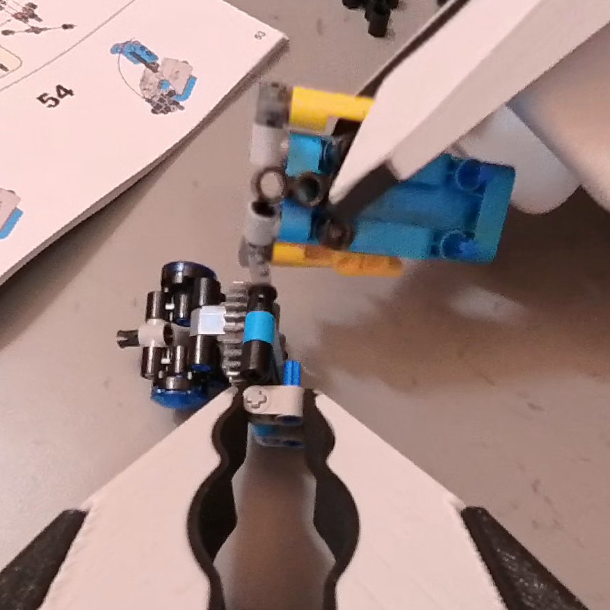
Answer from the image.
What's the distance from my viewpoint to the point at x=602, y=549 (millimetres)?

155

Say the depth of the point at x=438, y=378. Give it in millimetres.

180

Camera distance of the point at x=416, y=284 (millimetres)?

199

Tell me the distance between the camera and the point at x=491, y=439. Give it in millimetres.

170

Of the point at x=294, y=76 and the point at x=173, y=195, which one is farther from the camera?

point at x=294, y=76

